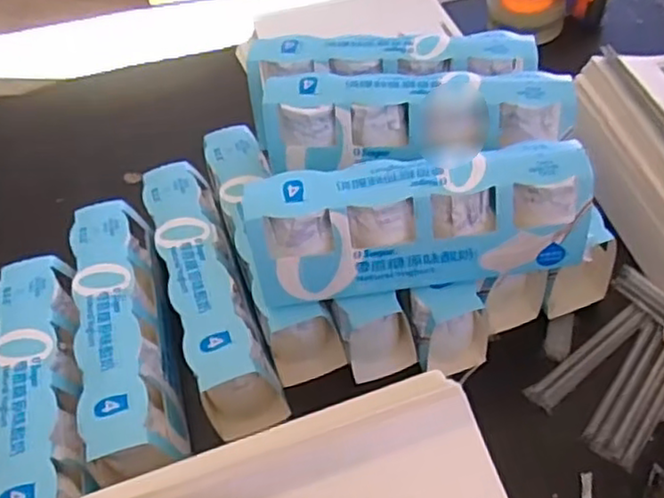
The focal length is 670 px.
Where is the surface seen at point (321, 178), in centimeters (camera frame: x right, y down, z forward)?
(-0.7, -5.5, 53.4)

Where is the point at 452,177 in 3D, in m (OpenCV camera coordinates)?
(0.093, -0.055, 0.513)

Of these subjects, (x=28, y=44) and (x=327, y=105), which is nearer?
(x=327, y=105)

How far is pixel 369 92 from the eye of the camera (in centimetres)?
58.6

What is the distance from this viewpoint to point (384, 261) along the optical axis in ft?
1.773

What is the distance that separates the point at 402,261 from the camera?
54.2 centimetres

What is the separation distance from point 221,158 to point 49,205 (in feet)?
0.804

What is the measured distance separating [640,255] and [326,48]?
0.374 metres

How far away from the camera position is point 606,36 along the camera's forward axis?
92.0 cm

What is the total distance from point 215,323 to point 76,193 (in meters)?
0.343

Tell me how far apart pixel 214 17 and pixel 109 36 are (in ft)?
1.378

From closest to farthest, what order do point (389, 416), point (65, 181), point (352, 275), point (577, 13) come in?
point (389, 416) < point (352, 275) < point (65, 181) < point (577, 13)

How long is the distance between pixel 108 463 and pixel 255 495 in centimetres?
15.3

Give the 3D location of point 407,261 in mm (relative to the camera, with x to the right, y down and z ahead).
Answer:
(61, 11, 544)

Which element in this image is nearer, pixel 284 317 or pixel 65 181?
pixel 284 317

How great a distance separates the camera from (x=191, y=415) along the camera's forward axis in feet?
1.994

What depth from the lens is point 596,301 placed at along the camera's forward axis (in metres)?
0.640

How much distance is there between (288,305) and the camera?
564 mm

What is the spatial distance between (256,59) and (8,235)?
0.374m

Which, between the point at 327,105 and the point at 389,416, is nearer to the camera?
the point at 389,416

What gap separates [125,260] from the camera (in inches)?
24.68

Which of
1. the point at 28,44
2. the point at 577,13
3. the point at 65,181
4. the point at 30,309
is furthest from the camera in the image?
the point at 28,44

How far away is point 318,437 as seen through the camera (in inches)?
18.61
